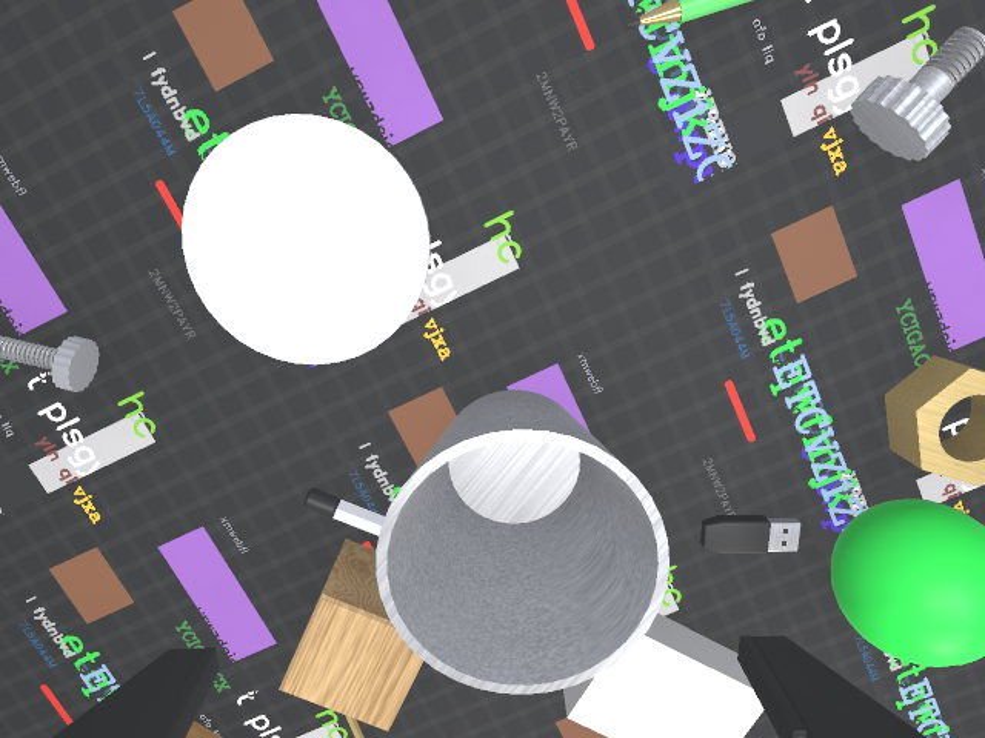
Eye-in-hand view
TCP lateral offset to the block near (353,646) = left: 4.3cm
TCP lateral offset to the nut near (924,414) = right: 15.4cm
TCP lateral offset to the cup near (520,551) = right: 1.6cm
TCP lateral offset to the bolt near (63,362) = left: 14.2cm
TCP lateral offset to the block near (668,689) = right: 7.2cm
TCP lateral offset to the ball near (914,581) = right: 14.0cm
